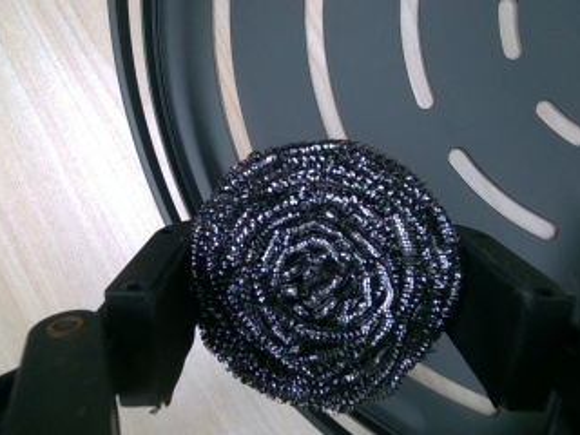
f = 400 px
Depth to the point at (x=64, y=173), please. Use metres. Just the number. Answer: 0.177
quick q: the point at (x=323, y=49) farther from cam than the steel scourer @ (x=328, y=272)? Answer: yep
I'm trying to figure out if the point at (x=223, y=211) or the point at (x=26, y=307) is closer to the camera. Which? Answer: point at (x=223, y=211)
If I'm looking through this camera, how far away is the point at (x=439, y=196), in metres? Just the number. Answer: 0.172
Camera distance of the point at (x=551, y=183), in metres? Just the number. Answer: 0.170
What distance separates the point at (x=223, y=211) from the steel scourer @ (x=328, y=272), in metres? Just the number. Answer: 0.024
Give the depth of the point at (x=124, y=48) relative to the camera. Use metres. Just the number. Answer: 0.172
